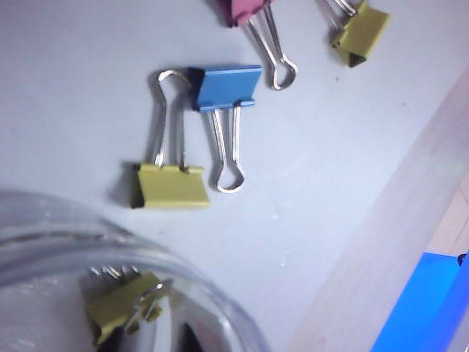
Query: Would pushing the yellow clip at [354, 41] away from the stray teal binder clip at [220, 87] send it rightward in this image?
Result: yes
Query: Which direction, left or right, do you sweep the yellow clip at [354, 41] to get it closer to the gripper, as the camera sees it?
Result: left
